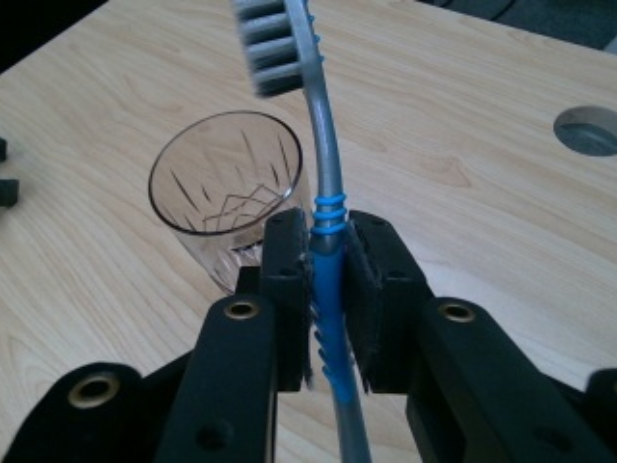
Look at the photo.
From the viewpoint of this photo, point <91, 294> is 11.5in away.
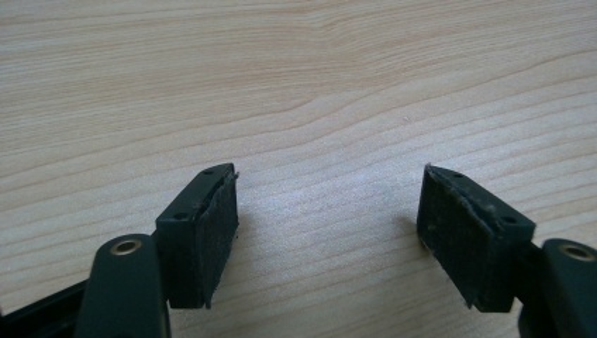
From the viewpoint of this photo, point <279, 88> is 5.6in away.
